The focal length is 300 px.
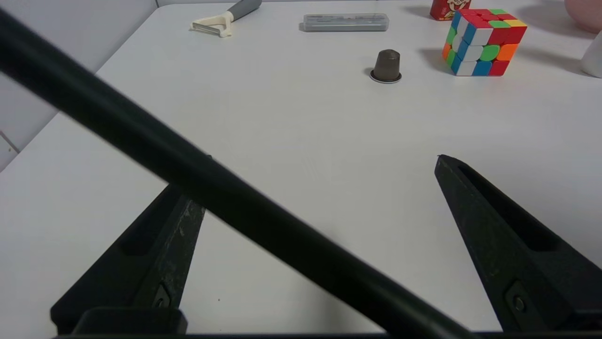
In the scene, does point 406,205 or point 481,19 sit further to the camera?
point 481,19

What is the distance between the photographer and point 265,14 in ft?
1.672

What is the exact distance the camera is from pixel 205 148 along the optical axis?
0.875ft

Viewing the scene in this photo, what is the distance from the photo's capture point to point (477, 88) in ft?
1.086

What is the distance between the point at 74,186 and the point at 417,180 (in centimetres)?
27.1

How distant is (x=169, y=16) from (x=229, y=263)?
0.490 m

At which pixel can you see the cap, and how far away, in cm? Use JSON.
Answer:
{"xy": [385, 67], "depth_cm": 33.5}

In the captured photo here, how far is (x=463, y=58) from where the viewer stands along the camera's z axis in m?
0.335

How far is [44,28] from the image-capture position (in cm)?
30.4

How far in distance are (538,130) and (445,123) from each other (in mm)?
83

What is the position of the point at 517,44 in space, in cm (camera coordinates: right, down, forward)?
(23.3, -13.7, 32.2)

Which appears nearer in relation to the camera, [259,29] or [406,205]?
[406,205]

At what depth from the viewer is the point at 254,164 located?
0.252m

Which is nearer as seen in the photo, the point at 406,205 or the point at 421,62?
the point at 406,205

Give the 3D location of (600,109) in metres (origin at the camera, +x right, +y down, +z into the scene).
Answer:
(0.299, -0.061, 0.300)

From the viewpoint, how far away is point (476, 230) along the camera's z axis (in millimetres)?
96

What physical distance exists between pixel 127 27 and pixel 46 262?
1.285ft

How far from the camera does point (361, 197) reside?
225mm
